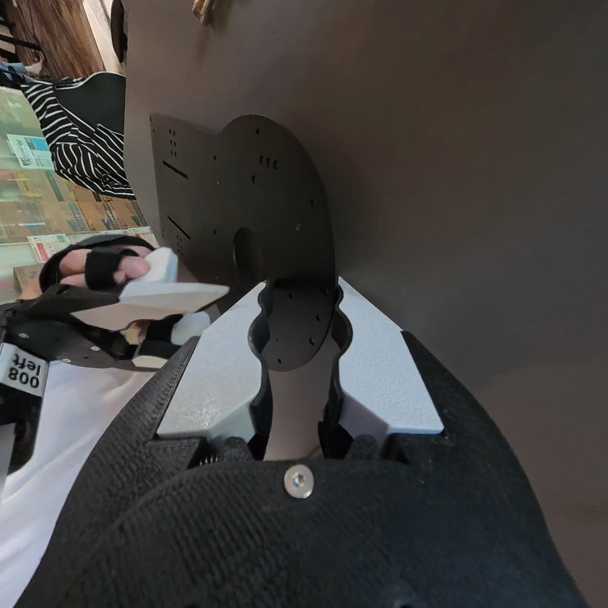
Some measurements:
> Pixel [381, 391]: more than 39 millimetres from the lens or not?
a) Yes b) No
a) Yes
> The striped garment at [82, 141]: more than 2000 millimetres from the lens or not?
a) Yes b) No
b) No
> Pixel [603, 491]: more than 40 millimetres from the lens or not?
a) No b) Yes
b) Yes
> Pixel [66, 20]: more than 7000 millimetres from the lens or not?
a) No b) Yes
a) No
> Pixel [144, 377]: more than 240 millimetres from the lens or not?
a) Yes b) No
a) Yes
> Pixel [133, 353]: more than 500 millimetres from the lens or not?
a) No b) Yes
a) No
